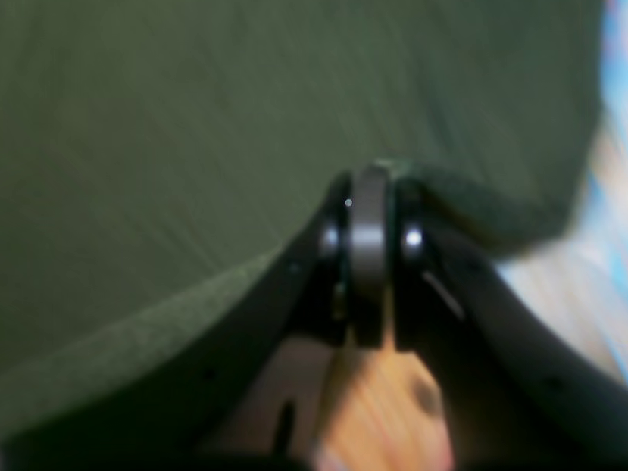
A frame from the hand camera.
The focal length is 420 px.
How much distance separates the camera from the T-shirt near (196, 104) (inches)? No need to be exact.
9 inches
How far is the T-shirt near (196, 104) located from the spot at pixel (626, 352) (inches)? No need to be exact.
9 inches
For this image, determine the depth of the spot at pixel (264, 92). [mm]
219 millimeters
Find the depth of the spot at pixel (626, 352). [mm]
142 millimeters
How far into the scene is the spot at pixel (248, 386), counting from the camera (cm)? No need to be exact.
6 centimeters
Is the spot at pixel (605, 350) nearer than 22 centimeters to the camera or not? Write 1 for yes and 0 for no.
1
